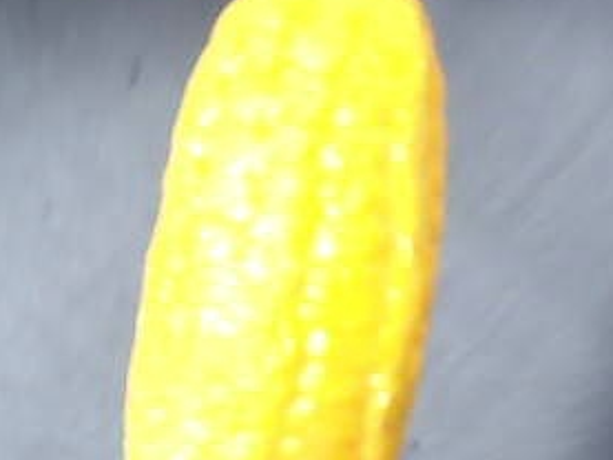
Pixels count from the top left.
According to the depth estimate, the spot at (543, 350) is 31 centimetres from the camera.
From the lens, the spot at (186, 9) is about 37 centimetres away.
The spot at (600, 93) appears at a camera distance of 33 centimetres.
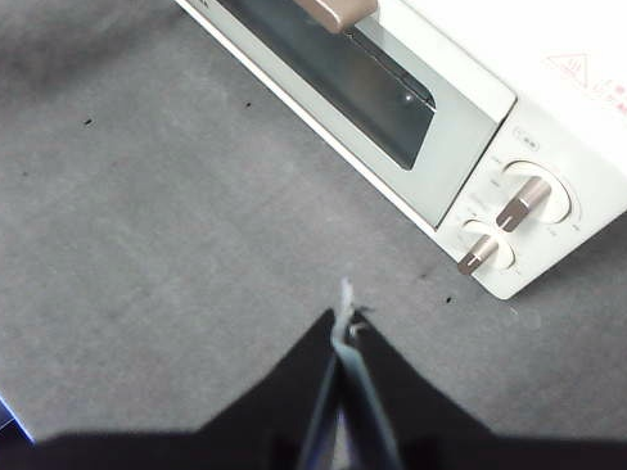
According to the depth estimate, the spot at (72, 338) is 39 centimetres from the camera.
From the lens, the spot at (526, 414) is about 39 centimetres away.
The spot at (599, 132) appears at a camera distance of 23 centimetres.
